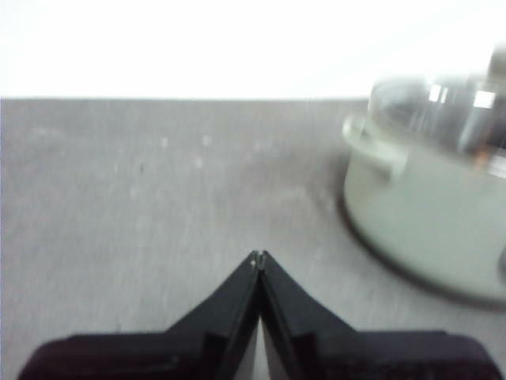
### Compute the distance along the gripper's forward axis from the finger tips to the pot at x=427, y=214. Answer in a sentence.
Counting only the direction the gripper points, the pot at x=427, y=214 is ahead of the jaw tips by 16.0 cm.

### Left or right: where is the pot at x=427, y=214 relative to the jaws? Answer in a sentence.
Relative to my fingers, the pot at x=427, y=214 is on my right.

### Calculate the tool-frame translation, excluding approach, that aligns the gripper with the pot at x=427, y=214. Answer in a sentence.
Aligning the claw with the pot at x=427, y=214 in the gripper frame takes 14.1 cm to the right and 5.2 cm down.

